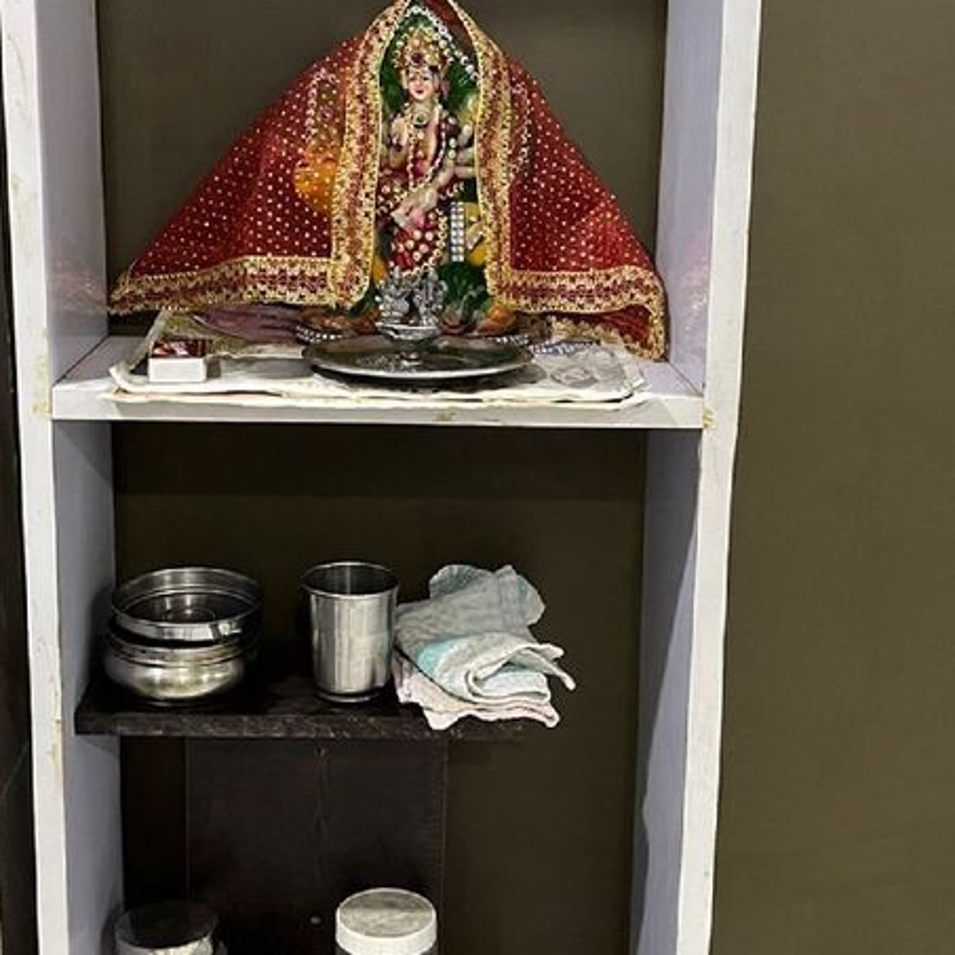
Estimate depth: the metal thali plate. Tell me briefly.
Looks like 1.6 metres.
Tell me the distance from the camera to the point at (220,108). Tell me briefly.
Roughly 1.8 metres from the viewpoint.
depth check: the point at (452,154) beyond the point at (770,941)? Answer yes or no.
No
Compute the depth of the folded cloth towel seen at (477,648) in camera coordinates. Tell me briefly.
About 1.7 metres from the camera.
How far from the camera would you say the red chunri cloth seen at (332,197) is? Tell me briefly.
I'd estimate 1.7 metres.
